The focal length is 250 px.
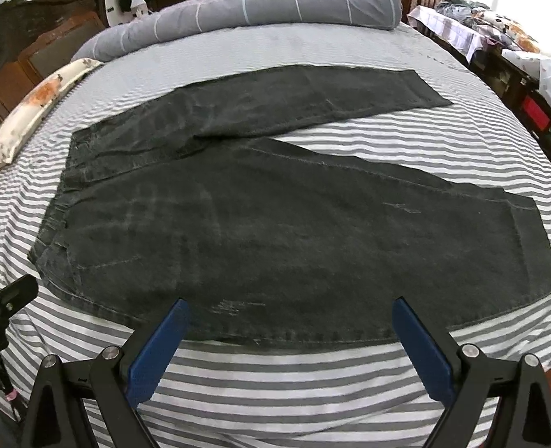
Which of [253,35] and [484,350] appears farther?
[253,35]

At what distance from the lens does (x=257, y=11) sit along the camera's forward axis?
707mm

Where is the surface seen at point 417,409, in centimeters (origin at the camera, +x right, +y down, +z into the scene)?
(12.2, 16.5, 15.2)

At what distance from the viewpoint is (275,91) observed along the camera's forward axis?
39.4 cm

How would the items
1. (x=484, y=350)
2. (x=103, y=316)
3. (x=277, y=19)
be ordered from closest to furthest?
1. (x=484, y=350)
2. (x=103, y=316)
3. (x=277, y=19)

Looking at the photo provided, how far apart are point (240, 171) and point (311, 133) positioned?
0.119 metres

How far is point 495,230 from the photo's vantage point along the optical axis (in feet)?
0.746

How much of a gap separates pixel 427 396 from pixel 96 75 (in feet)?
4.158

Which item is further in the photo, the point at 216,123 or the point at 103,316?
the point at 216,123

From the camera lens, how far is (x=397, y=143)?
1.043 ft

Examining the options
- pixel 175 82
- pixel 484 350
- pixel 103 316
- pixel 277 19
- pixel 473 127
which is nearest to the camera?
pixel 484 350

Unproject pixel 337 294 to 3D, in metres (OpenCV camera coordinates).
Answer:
(0.054, 0.062, 0.212)

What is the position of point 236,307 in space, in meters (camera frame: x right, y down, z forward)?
(-0.035, 0.073, 0.214)

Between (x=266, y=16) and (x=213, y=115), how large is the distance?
713 mm

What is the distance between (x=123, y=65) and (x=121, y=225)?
0.815 metres

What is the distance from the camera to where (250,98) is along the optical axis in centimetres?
38.7

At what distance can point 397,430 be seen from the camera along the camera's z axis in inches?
5.67

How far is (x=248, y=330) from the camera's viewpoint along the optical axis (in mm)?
206

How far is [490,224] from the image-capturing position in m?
0.232

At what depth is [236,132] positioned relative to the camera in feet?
1.061

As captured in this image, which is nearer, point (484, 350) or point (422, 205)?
point (484, 350)

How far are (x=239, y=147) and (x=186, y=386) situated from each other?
27.6 cm

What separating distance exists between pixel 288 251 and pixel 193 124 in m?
0.251
